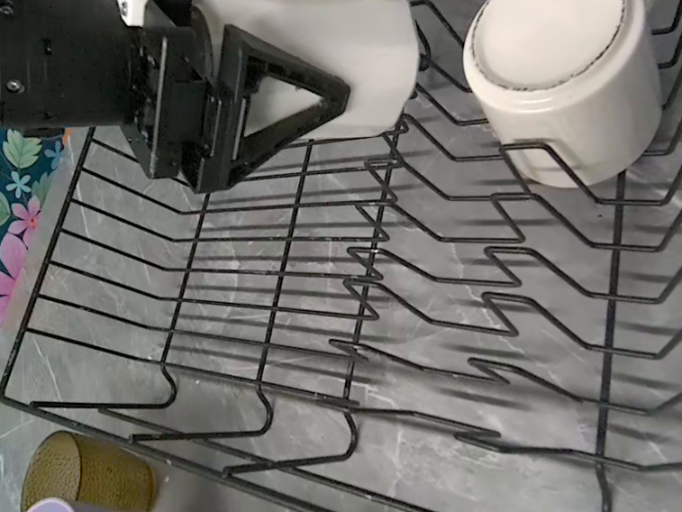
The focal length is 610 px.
Prompt: I want to know how far the upside-down mug at pixel (563,57) is from the camera. [cm]
Response: It's about 28 centimeters away.

Prompt: Not the pixel distance, the real one: how far is the spot at (207,265) from the spot at (577,86)? [cm]
Response: Roughly 35 centimeters.

Prompt: Which one is deeper in the image, the spot at (207,183) or the spot at (381,242)?
Response: The spot at (381,242) is more distant.

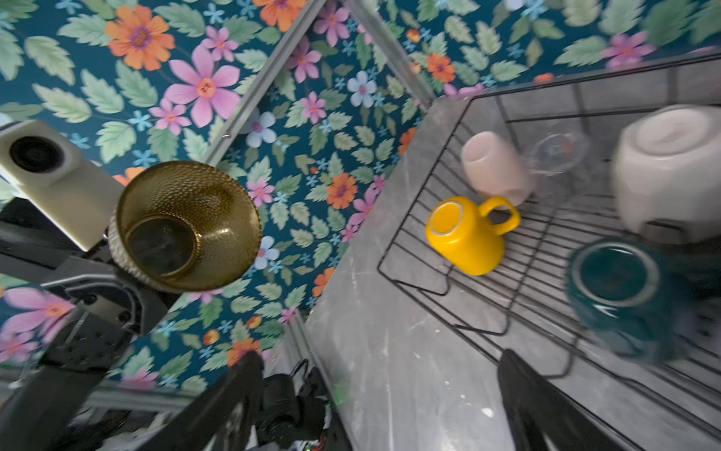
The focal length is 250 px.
Prompt: I want to know how far the spot at (491,401) is from the camera. [cm]
Response: It's about 33 centimeters away.

Prompt: Not the pixel distance, the real one: how far is the upturned dark green mug at pixel (621,296) from the spot at (558,110)? [cm]
Response: Roughly 39 centimeters.

Prompt: Which one is deeper in the image, the upturned dark green mug at pixel (621,296) or the spot at (481,332)?
Response: The spot at (481,332) is more distant.

